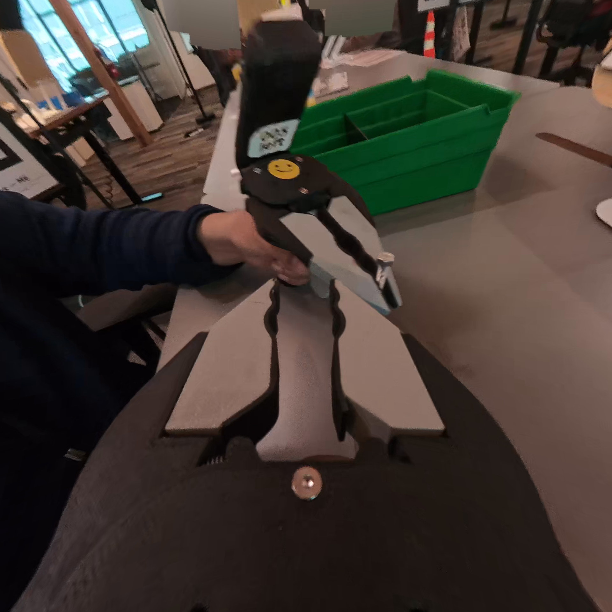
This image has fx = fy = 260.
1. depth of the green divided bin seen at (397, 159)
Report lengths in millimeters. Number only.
301
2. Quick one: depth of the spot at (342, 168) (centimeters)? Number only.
30.1
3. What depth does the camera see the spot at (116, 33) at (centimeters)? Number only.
451.2
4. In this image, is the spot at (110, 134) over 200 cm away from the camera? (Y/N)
Y.
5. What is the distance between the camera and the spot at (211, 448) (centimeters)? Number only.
6.2
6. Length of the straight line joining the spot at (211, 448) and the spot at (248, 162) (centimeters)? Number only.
21.8
